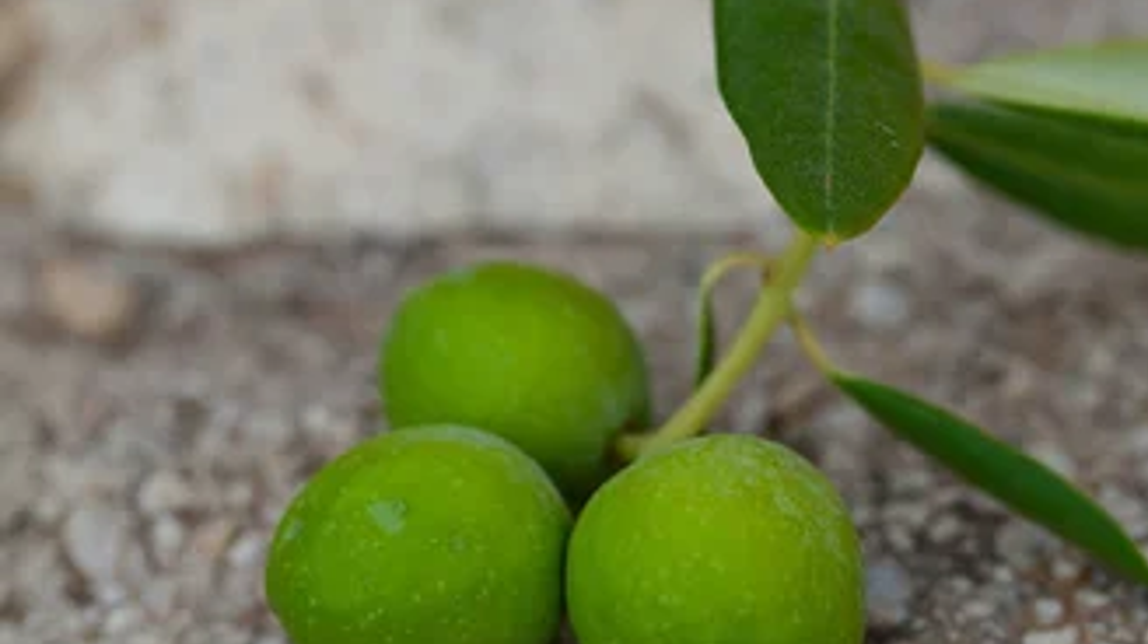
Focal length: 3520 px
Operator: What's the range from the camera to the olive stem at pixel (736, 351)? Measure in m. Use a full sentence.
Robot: Looking through the camera, the olive stem at pixel (736, 351) is about 0.237 m away.
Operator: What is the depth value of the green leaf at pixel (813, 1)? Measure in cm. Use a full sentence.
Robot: The camera is separated from the green leaf at pixel (813, 1) by 22.8 cm.
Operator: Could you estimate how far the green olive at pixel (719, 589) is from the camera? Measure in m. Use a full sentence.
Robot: The camera sees the green olive at pixel (719, 589) at a depth of 0.217 m.
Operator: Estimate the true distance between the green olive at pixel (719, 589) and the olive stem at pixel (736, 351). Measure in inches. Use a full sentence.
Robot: The real-world distance between the green olive at pixel (719, 589) and the olive stem at pixel (736, 351) is approximately 1.0 in.
